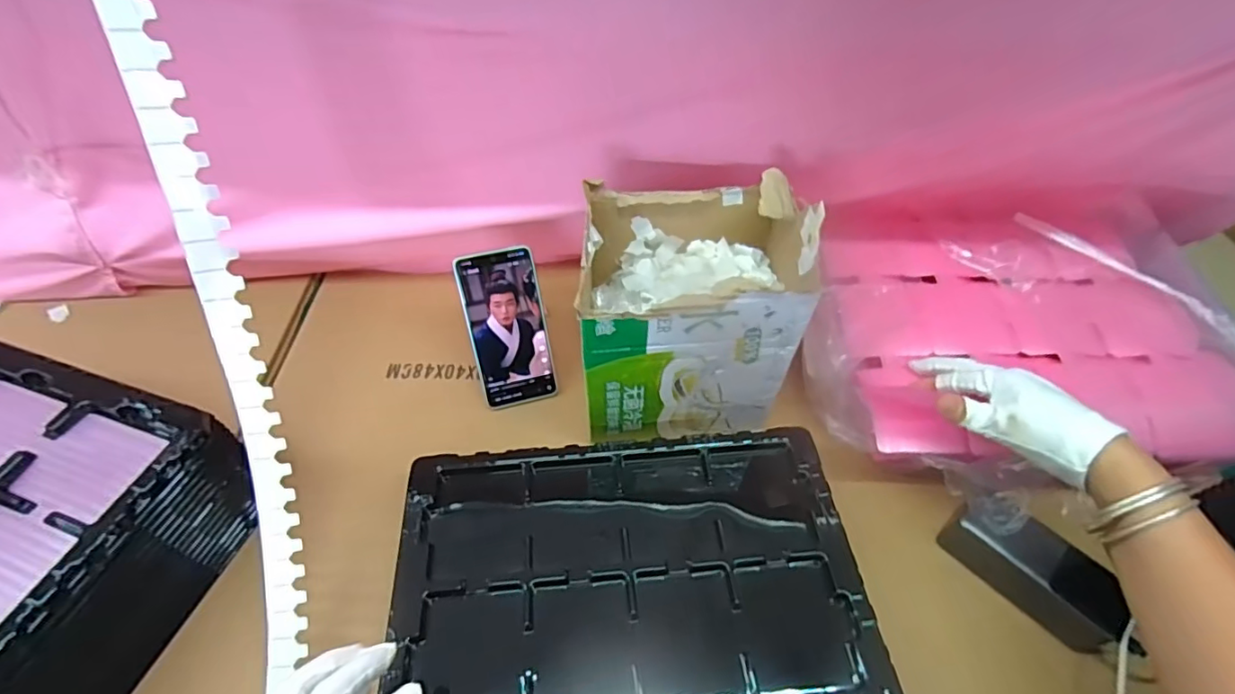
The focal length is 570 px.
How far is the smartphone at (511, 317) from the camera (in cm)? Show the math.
Edge pixels: (489, 251), (524, 403)
Actual span across the line of sight: about 16.3 cm
Span in the image = sqrt((524 - 489)^2 + (403 - 251)^2) = 156 px
Depth = focal length * actual span / span in the image = 570 * 16.3 / 156 = 59.6 cm
